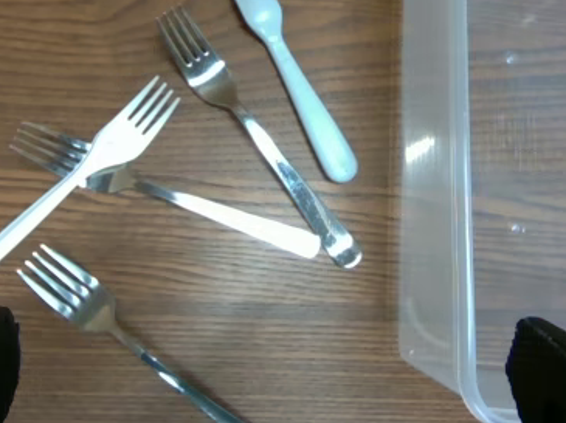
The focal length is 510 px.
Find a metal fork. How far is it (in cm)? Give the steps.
Pixel: (200, 65)
Endpoints: (163, 16), (352, 265)
Apparent span = √((352 - 163)² + (265 - 16)²) = 313 px
Physical span ≈ 19.8 cm
Distance = focal length × physical span / apparent span = 510 × 19.8 / 313 = 32.3 cm
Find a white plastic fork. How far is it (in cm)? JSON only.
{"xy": [256, 0], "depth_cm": 32.7}
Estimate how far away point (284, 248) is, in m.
0.30
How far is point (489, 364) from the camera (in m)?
0.31
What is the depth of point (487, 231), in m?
0.33
